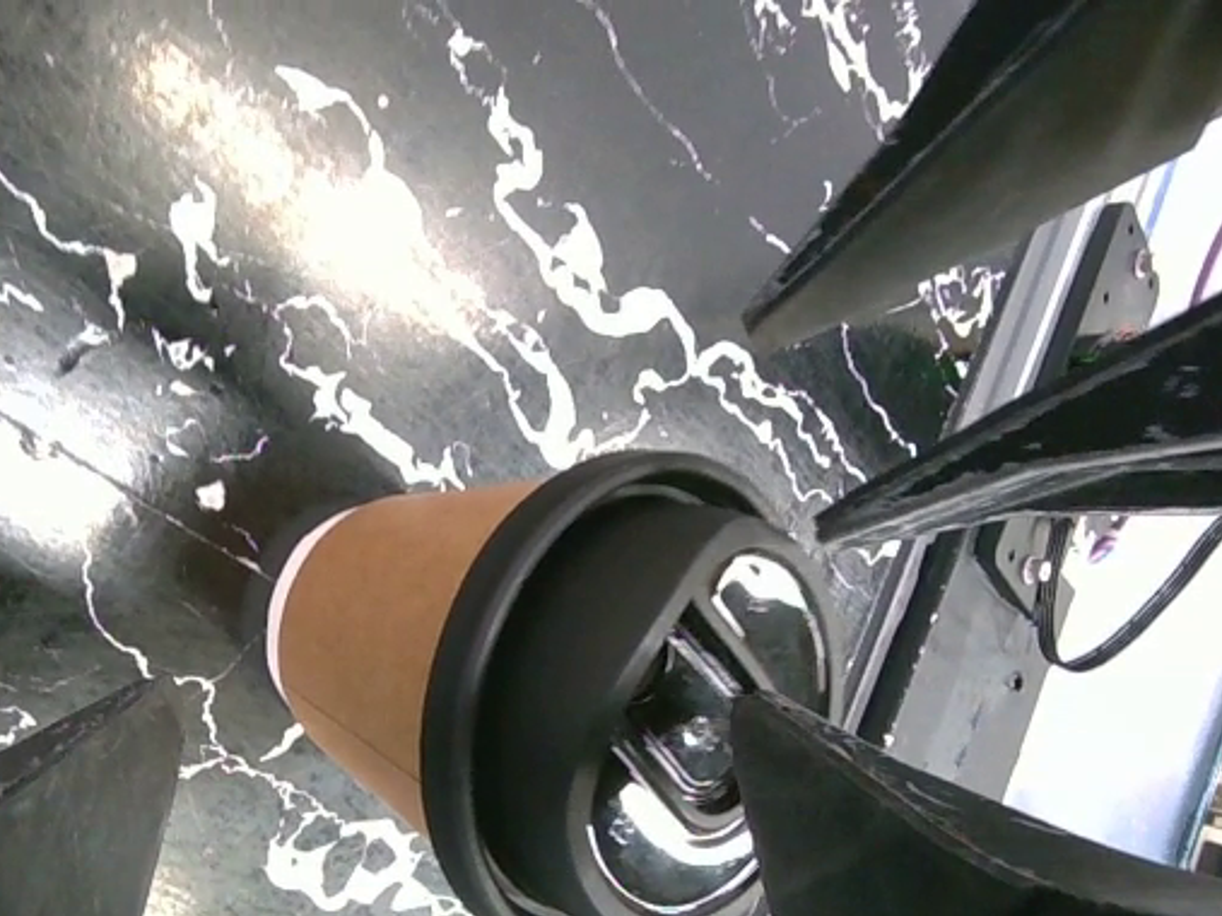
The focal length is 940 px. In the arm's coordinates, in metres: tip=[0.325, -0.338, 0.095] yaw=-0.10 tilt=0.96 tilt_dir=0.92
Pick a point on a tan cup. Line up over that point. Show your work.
Tan cup: at (365, 591)
Spot straight below the gripper: (461, 709)
Gap right in the picture ≈ -0.001 m
Gap up in the picture ≈ 0.016 m
Picture right, in the arm's axes = (cos(yaw), sin(yaw)) = (cos(-0.10), sin(-0.10)) = (0.995, -0.100)
Picture up, in the arm's axes = (-sin(yaw), cos(yaw)) = (0.100, 0.995)
Move = gap right × picture right + gap up × picture up = -0.001 × (0.995, -0.100) + 0.016 × (0.100, 0.995) = (0.001, 0.016) m
Goal = tip + move = (0.325, -0.338) + (0.001, 0.016) = (0.326, -0.322) m
Length of the move = √(0.001² + 0.016²) = 0.016 m
Lined up to begin with (within 0.02 m)? 0.016 < 0.02, so yes
